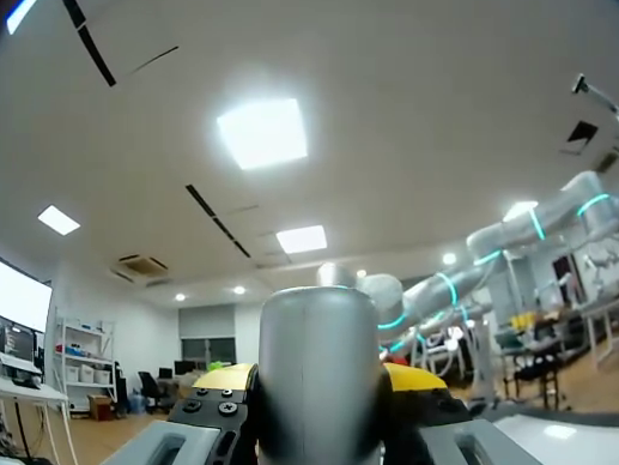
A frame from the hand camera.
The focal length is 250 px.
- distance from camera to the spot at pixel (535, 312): 10.6 feet
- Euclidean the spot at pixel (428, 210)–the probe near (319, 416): 11.2 feet
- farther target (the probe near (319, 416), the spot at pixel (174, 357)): The spot at pixel (174, 357)
